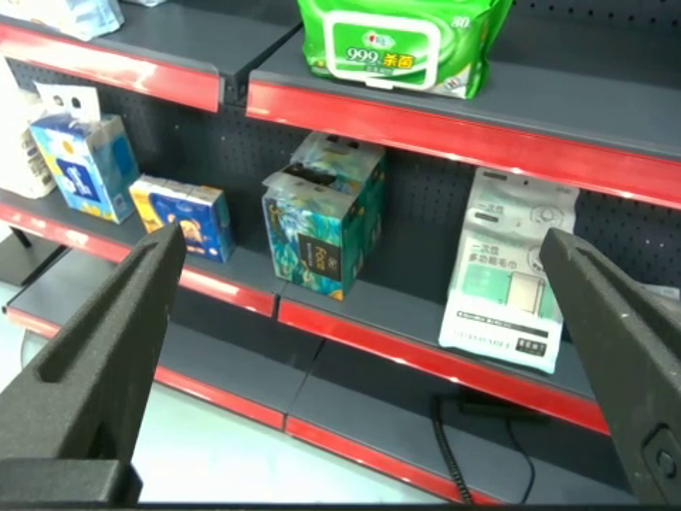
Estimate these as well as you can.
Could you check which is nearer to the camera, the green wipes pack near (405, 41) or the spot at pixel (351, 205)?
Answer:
the green wipes pack near (405, 41)
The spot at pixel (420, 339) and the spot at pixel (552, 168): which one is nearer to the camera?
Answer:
the spot at pixel (552, 168)
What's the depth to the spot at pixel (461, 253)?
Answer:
0.719 metres
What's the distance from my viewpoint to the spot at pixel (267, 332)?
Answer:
1.096 metres
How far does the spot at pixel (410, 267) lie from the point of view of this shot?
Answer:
0.818 metres
